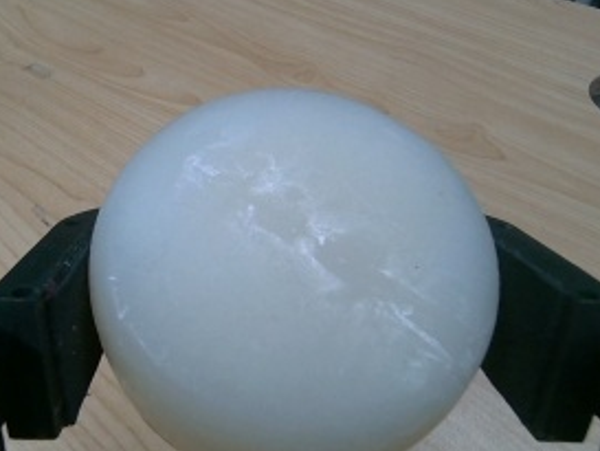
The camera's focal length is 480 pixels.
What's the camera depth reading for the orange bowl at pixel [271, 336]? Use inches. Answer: Not in frame
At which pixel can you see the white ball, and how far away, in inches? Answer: [293, 278], 2.6 inches
